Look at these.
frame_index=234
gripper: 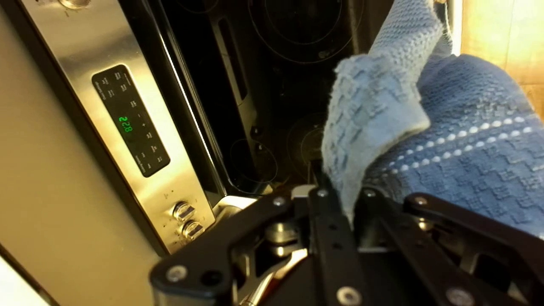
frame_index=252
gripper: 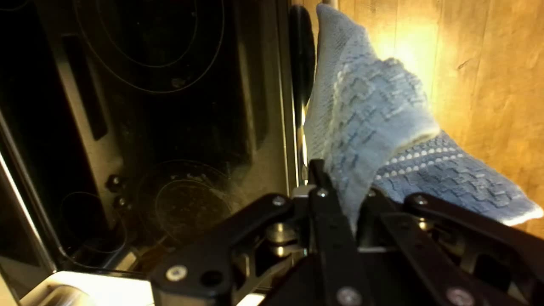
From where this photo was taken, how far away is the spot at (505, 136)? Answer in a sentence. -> The camera sees the spot at (505, 136) at a depth of 50.9 in.
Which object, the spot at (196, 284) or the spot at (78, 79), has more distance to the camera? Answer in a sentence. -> Of the two, the spot at (196, 284) and the spot at (78, 79), the farther is the spot at (78, 79).
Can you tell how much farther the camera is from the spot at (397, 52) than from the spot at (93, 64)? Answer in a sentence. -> The distance from the camera to the spot at (397, 52) exceeds that to the spot at (93, 64) by 29.8 in.
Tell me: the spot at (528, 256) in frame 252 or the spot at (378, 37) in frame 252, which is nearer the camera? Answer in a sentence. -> Between the spot at (528, 256) in frame 252 and the spot at (378, 37) in frame 252, the one more in the foreground is the spot at (528, 256) in frame 252.
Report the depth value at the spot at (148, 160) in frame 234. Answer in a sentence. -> The range from the camera to the spot at (148, 160) in frame 234 is 28.0 in.
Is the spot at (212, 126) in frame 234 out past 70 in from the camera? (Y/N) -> N
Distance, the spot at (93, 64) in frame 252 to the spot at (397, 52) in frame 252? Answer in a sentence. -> The spot at (93, 64) in frame 252 and the spot at (397, 52) in frame 252 sit about 43.9 in from each other.
